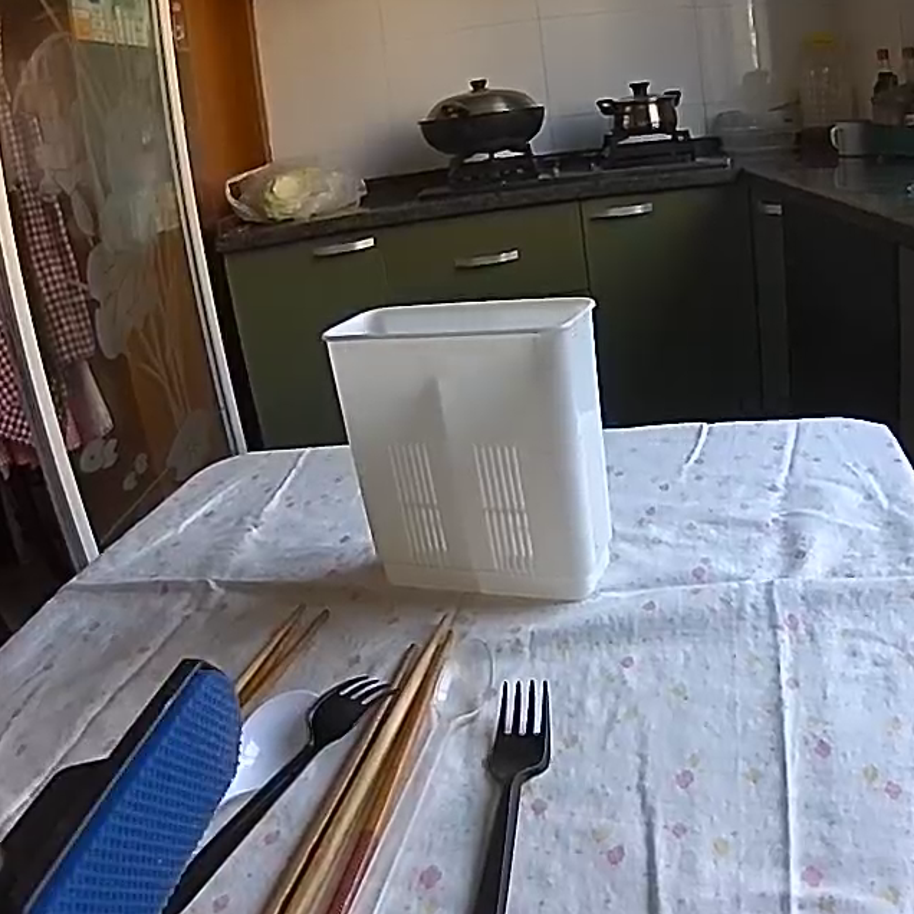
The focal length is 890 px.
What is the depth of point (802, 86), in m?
2.448
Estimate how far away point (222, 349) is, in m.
2.003
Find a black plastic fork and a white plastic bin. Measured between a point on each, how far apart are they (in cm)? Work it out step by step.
Black plastic fork: at (519, 748), depth: about 37.4 cm
White plastic bin: at (470, 410), depth: about 45.7 cm
Offset across the image: about 15.4 cm
Depth offset = 45.7 - 37.4 = 8.3 cm
Distance = sqrt(offset across the image^2 + depth offset^2) = sqrt(15.4^2 + 8.3^2) = 17.5 cm
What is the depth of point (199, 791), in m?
0.097
